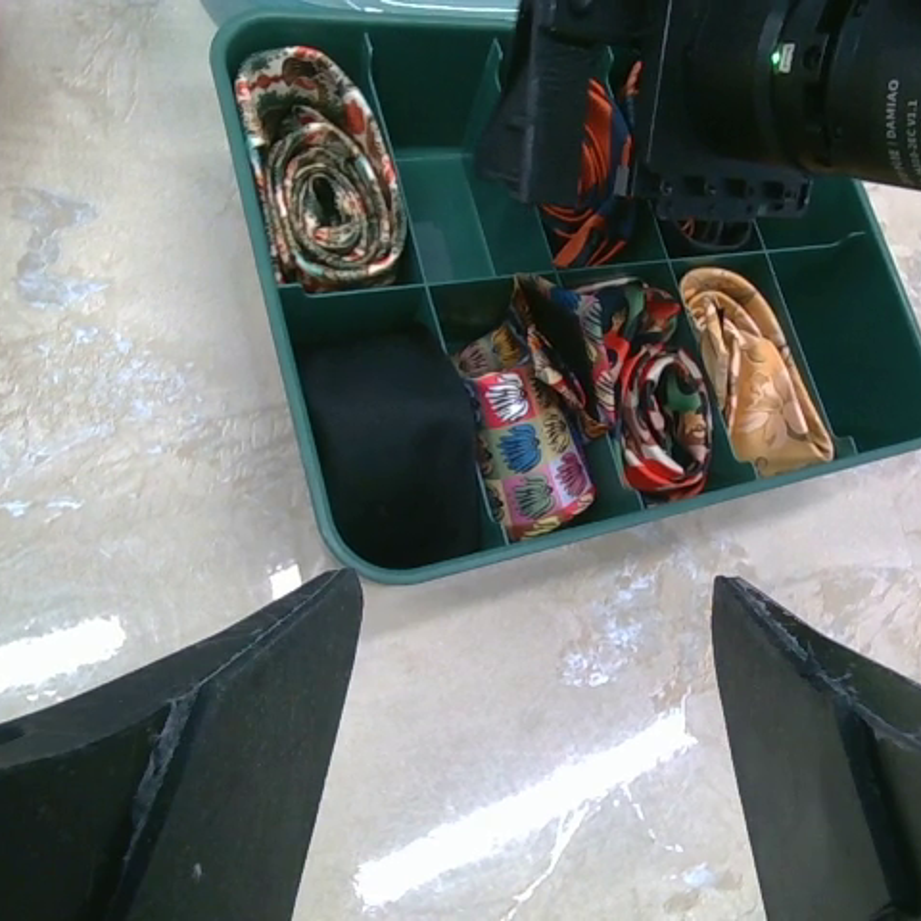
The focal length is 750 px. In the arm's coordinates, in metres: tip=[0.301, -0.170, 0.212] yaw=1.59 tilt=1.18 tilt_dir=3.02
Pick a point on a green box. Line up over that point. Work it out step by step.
Green box: pixel (428, 71)
Where the gripper would land: (397, 656)
Gap right in the picture ≈ -0.014 m (measured parallel to the ground, though from here the point appears right of the landing spot)
Gap up in the picture ≈ 0.258 m
Picture right, in the arm's axes = (cos(yaw), sin(yaw)) = (cos(1.59), sin(1.59)) = (-0.019, 1.000)
Picture up, in the arm's axes = (-sin(yaw), cos(yaw)) = (-1.000, -0.019)
Move = gap right × picture right + gap up × picture up = -0.014 × (-0.019, 1.000) + 0.258 × (-1.000, -0.019) = (-0.258, -0.019) m
Target = tip + move = (0.301, -0.170) + (-0.258, -0.019) = (0.043, -0.189) m
Length of the move = √((-0.258)² + (-0.019)²) = 0.259 m
Lined up already (within 0.02 m)? 0.259 ≥ 0.02, so no
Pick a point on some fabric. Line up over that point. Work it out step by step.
Fabric: pixel (321, 158)
Where the gripper would land: (397, 656)
Gap right in the picture ≈ -0.056 m
Gap up in the picture ≈ 0.205 m
Picture right, in the arm's axes = (cos(yaw), sin(yaw)) = (cos(1.59), sin(1.59)) = (-0.019, 1.000)
Picture up, in the arm's axes = (-sin(yaw), cos(yaw)) = (-1.000, -0.019)
Move = gap right × picture right + gap up × picture up = -0.056 × (-0.019, 1.000) + 0.205 × (-1.000, -0.019) = (-0.204, -0.060) m
Target = tip + move = (0.301, -0.170) + (-0.204, -0.060) = (0.097, -0.230) m
Length of the move = √((-0.204)² + (-0.060)²) = 0.213 m
Lined up already (within 0.02 m)? 0.213 ≥ 0.02, so no
